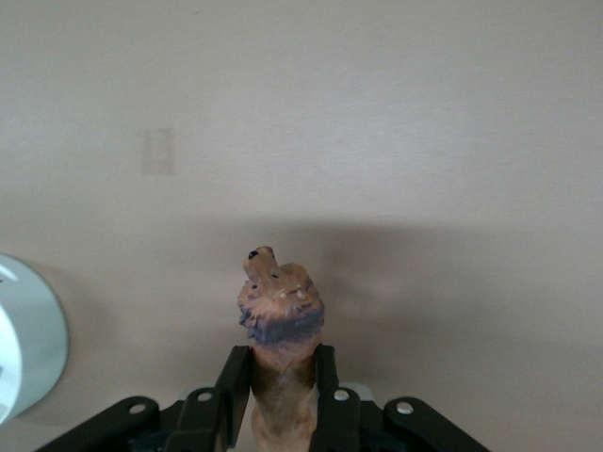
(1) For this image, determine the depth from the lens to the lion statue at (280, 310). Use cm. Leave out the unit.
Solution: 13.6
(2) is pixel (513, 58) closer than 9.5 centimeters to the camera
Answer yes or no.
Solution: No
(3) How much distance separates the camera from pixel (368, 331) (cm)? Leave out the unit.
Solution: 23.0
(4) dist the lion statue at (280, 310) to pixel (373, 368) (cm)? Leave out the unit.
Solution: 12.5
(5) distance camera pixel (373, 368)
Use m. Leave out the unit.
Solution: 0.232
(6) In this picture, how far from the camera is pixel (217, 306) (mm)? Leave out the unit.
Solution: 238
